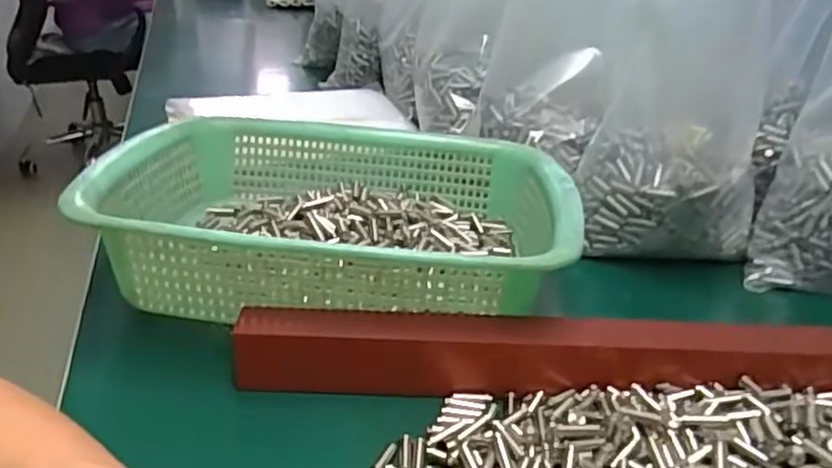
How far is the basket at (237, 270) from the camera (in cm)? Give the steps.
Edges: (60, 211), (583, 211)
Actual span ~ 35.8 cm
Span in pixels = 583 - 60 = 523 px
Focal length ~ 680 px
Distance from the camera = focal length * actual span / span in pixels = 680 * 35.8 / 523 = 46.5 cm
